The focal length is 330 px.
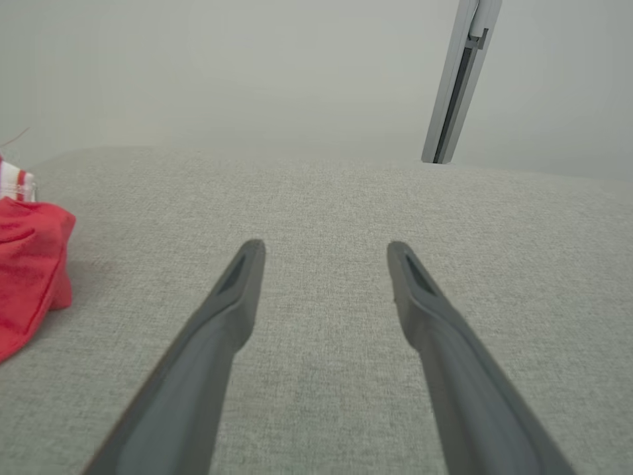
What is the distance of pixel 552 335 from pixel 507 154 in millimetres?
624

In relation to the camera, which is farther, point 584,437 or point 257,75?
point 257,75

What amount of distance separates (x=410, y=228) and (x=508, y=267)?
0.256ft

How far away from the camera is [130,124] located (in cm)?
69.2

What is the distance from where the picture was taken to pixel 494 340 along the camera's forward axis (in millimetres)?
182

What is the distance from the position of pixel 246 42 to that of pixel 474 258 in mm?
559

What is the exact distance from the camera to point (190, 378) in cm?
6.6

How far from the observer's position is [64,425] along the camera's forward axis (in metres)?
0.150

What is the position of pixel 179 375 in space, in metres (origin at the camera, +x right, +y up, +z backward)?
(-0.027, -0.027, -0.065)

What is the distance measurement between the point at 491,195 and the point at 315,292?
0.739ft

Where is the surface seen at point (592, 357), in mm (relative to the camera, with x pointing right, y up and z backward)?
(159, -69, -173)

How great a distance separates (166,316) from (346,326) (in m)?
0.105

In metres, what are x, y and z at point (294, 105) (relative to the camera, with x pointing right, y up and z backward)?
(-0.044, 0.265, -0.643)

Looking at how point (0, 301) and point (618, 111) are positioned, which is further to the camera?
point (618, 111)

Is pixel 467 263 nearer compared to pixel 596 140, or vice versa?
pixel 467 263

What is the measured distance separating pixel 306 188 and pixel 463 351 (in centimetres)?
27.0

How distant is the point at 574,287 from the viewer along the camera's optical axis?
215mm

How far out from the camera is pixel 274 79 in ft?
2.019

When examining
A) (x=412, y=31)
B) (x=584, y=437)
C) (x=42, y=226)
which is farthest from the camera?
(x=412, y=31)

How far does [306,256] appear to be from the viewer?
0.771 ft

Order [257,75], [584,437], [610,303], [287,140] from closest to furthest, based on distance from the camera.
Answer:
[584,437], [610,303], [257,75], [287,140]

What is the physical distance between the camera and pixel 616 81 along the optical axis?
570 mm

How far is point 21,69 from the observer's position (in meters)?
0.632
